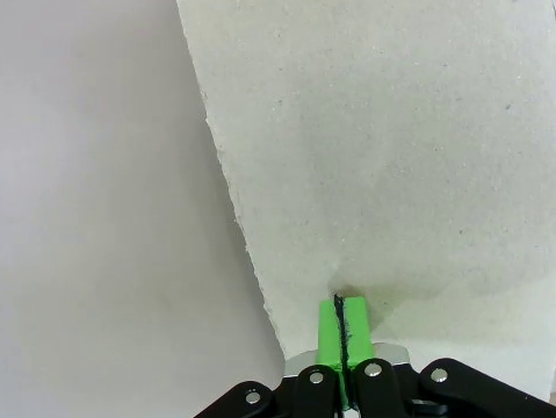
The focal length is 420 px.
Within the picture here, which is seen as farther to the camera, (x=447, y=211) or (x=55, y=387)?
(x=55, y=387)

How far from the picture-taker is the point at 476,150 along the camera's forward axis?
0.374ft

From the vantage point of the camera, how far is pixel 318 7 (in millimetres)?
114

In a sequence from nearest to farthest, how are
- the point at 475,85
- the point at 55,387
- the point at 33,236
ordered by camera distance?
the point at 475,85 → the point at 33,236 → the point at 55,387

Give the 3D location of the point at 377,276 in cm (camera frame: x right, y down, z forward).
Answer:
(3.4, 2.4, 14.2)

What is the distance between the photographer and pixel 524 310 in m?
0.128

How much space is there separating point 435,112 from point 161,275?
0.631 feet

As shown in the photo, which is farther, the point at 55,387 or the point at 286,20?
the point at 55,387

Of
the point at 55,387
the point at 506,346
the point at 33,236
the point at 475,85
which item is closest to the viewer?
the point at 475,85

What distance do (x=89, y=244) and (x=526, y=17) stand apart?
0.253 metres

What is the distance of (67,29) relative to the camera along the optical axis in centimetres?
19.6

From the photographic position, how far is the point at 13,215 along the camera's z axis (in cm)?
24.5

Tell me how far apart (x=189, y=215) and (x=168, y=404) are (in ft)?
0.549

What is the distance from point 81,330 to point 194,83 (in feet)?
0.645

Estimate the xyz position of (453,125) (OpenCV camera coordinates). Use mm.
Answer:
(51, -24, 114)

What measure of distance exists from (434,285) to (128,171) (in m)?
0.171

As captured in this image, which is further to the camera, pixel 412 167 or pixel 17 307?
pixel 17 307

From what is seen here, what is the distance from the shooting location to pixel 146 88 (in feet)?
0.678

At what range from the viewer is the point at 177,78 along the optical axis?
8.01 inches

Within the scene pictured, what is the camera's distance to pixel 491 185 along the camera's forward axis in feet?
0.382

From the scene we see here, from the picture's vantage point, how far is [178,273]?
249 mm

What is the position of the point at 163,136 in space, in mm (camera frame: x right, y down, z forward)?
(-61, -38, 216)
